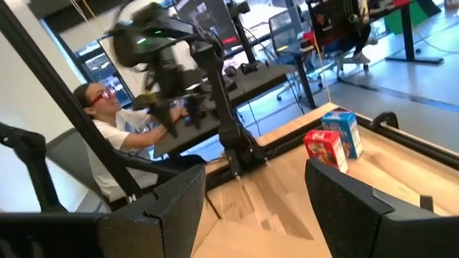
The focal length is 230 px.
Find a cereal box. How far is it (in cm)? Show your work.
Position in the image: (323, 142)
Endpoints: (310, 156), (342, 147)
Apparent size = √((342 − 310)² + (156 − 147)²) = 33 px
True size ≈ 7.8 cm
Distance = focal length × true size / apparent size = 230 × 7.8 / 33 = 54.4 cm
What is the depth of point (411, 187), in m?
0.475
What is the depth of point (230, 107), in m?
0.706
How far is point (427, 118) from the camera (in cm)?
196.4
